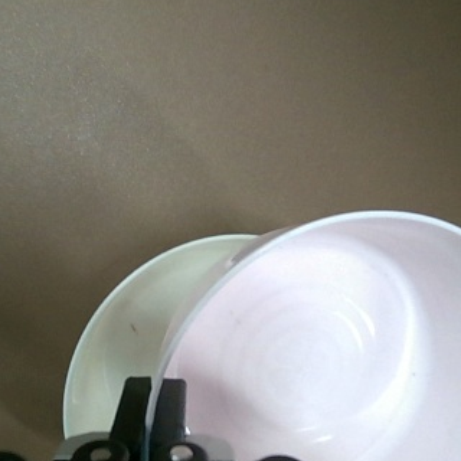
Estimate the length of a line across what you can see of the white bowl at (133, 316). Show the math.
Actual size: about 9.3 cm
Edges: (64, 429), (202, 238)
Size in pixels = sqrt((202 - 64)^2 + (429 - 238)^2) = 236 px
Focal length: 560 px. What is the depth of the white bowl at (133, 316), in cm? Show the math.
Depth = focal length * actual size / size in pixels = 560 * 9.3 / 236 = 22.1 cm
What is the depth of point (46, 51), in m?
0.22
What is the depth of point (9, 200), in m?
0.22
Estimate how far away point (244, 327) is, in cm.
18.7
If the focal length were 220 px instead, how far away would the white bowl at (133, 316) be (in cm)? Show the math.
Depth = focal length * actual size / size in pixels = 220 * 9.3 / 236 = 8.7 cm
